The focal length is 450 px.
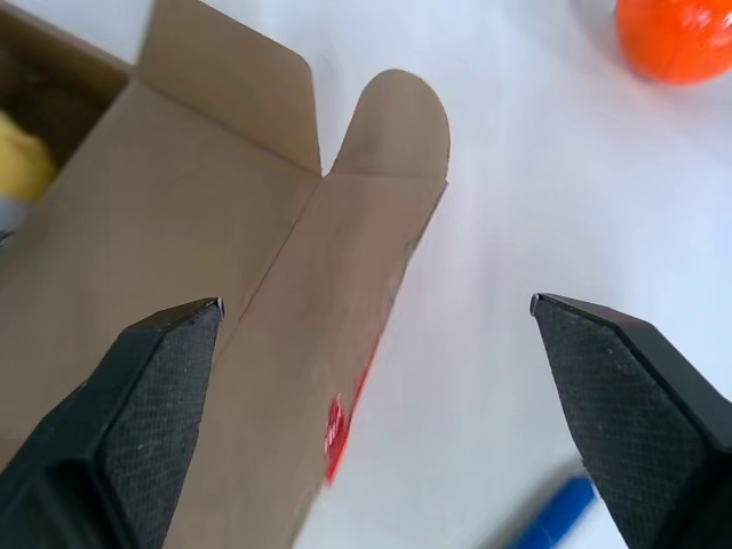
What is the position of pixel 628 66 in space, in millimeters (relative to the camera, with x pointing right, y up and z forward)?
(174, 134, 288)

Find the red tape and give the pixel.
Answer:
[335, 435]

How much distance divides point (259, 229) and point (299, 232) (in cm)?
2.0

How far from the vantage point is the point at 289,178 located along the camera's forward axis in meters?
0.228

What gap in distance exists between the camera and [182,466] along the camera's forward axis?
0.079 meters

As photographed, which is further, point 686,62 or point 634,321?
point 686,62

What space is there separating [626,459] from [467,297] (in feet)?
0.548

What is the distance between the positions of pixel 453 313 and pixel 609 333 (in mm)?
158

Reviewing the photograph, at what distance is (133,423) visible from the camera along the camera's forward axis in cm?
6.2

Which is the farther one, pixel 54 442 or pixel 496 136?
pixel 496 136

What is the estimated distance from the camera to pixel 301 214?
0.224 metres

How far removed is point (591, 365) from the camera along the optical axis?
7.8 cm

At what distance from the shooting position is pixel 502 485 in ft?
0.694

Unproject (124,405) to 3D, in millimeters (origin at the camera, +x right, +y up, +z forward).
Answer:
(-31, -18, 60)

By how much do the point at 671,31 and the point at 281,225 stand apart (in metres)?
0.232

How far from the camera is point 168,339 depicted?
7.3 cm

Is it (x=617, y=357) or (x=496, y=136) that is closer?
(x=617, y=357)

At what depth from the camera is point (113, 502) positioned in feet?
0.189
